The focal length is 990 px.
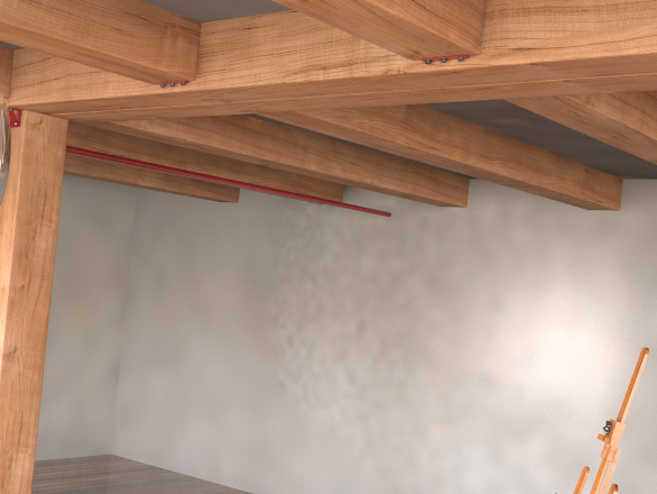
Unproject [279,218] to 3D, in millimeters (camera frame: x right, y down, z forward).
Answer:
(-528, -308, 10717)

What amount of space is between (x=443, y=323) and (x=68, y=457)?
5002 mm

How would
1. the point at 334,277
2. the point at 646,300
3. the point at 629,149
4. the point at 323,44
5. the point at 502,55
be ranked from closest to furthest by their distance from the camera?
the point at 502,55, the point at 323,44, the point at 629,149, the point at 646,300, the point at 334,277

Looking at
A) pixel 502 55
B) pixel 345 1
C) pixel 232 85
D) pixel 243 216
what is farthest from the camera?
pixel 243 216

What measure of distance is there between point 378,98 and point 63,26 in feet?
4.42

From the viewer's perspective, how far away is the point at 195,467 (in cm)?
1116

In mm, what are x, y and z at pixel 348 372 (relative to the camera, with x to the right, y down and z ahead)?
(196, 1256, 9966)

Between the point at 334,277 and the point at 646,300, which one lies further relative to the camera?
the point at 334,277

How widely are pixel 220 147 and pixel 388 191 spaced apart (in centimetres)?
218

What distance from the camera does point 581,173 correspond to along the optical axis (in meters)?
7.75

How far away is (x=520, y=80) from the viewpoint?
375 centimetres

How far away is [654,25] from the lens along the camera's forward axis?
321 cm

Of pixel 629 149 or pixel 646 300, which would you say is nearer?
pixel 629 149

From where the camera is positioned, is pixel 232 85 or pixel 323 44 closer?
pixel 323 44

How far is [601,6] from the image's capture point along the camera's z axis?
10.9 ft

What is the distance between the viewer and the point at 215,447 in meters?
11.0

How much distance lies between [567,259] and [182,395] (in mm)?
4925

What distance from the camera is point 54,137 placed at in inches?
223

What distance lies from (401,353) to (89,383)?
4205mm

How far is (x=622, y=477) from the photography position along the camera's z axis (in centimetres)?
816

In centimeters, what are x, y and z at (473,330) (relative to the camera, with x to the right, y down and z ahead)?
(133, 77, 913)

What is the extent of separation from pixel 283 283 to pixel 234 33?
6359 mm

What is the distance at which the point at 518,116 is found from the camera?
19.9ft
